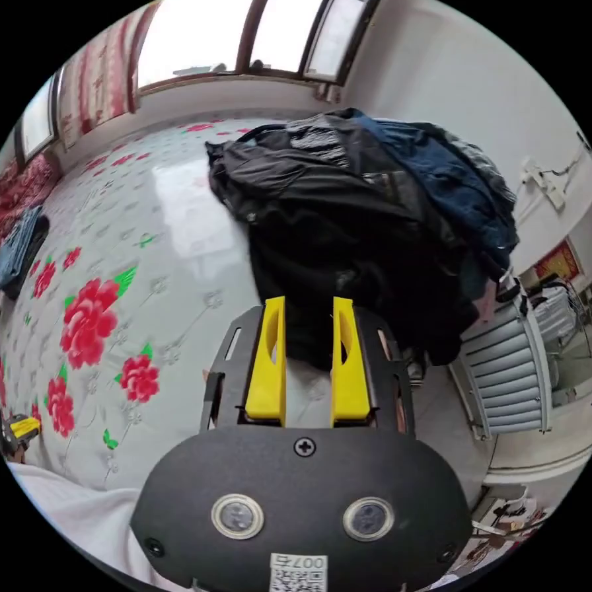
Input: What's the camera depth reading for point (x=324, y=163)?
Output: about 315 mm
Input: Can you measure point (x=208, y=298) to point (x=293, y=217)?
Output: about 213 mm
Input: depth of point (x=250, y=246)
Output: about 395 mm
